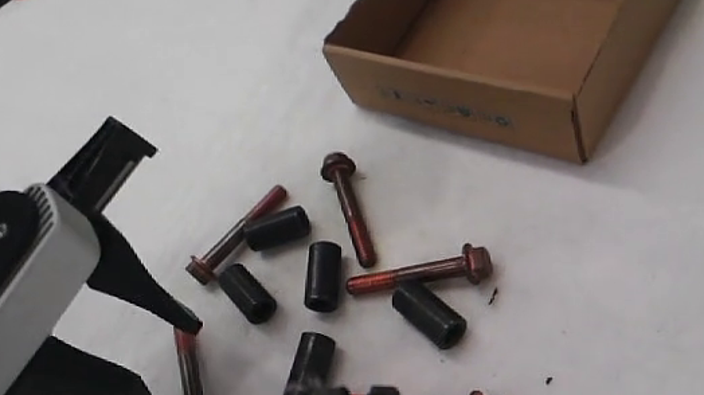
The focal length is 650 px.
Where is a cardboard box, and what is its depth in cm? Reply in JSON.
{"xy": [508, 40], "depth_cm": 38.2}
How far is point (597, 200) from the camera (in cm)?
30.9
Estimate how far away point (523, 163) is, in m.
0.34
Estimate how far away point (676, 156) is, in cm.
30.5
